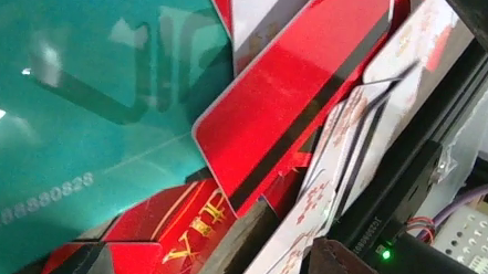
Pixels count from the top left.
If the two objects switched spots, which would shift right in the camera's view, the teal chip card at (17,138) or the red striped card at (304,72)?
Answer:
The teal chip card.
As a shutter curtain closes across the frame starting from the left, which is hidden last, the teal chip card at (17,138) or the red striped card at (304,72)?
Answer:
The red striped card.
